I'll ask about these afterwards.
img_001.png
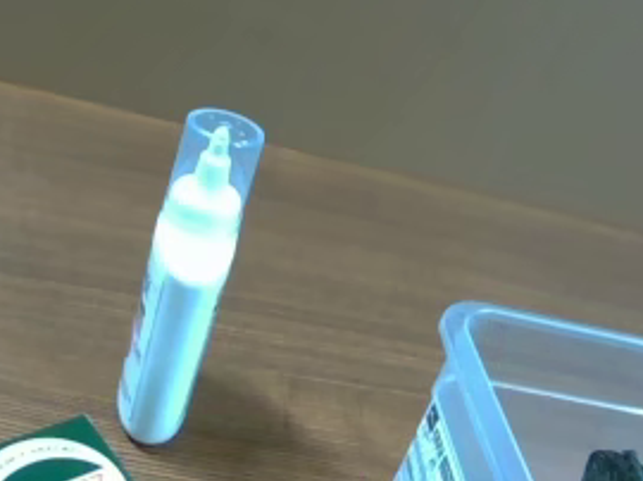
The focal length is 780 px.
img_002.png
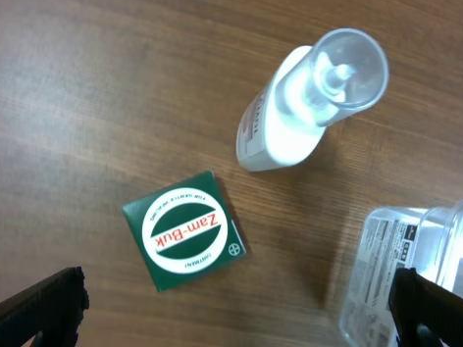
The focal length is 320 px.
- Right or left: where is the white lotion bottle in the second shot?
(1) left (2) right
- (2) right
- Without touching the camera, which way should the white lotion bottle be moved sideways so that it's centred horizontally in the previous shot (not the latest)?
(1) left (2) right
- (2) right
